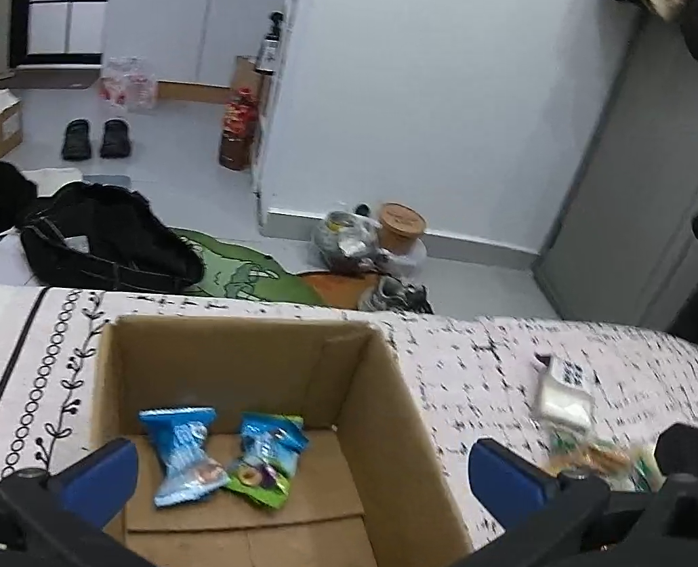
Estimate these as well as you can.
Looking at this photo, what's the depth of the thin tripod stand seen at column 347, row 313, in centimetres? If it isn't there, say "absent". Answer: absent
Give me the difference in range between point column 589, row 5 and the cardboard box seen at column 406, row 406, the first being farther. Give it in centimetres. If it isn't there, say "absent". Answer: 91 centimeters
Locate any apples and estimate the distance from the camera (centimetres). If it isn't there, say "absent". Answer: absent
